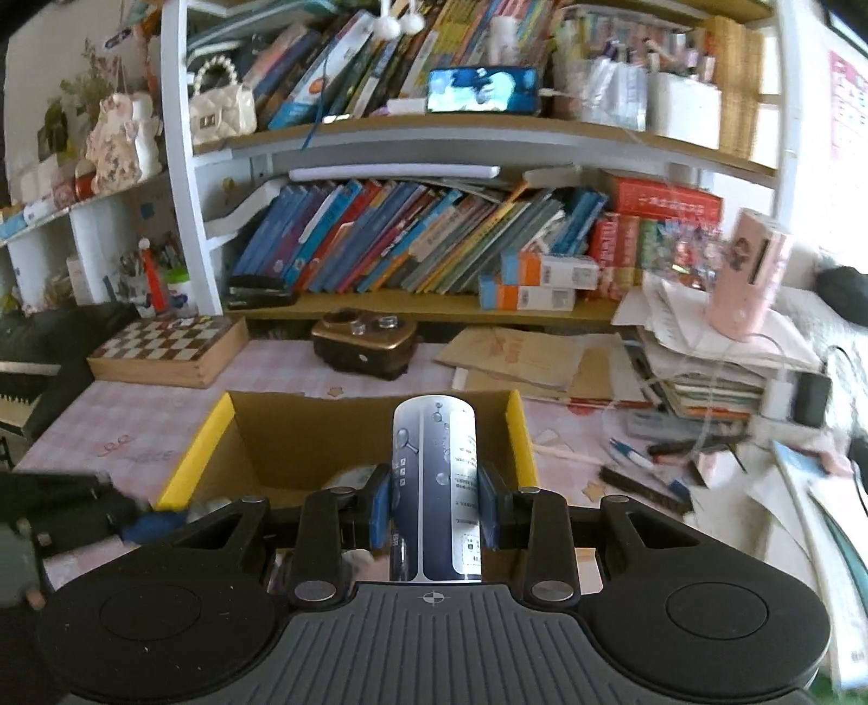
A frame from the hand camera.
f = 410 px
**Sweeping the pink cylinder located at (750,276) farther from the phone: fingers go on which side of the pink cylinder located at (750,276), right or left, in the camera view?**
Left.

**In an upside-down mirrored copy of this picture, flipped only top to bottom, which half holds the chessboard box located at (168,350): right or left?**
Left.

**If the pink cylinder located at (750,276) were pushed toward the right edge of the photo, would it get horizontally farther from the phone?**
Yes.

**In a 1x2 grid whose cells are indexed by decreasing x, which cell contains the chessboard box located at (168,350), column 0 or column 1?**
Column 1.

